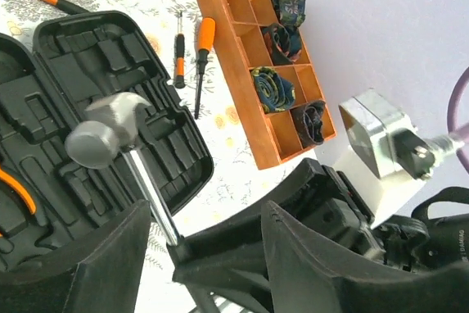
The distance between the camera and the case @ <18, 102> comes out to 30.2 cm.
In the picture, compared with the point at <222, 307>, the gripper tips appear higher.
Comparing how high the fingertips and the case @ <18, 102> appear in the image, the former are lower.
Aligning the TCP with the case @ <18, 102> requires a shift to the left.
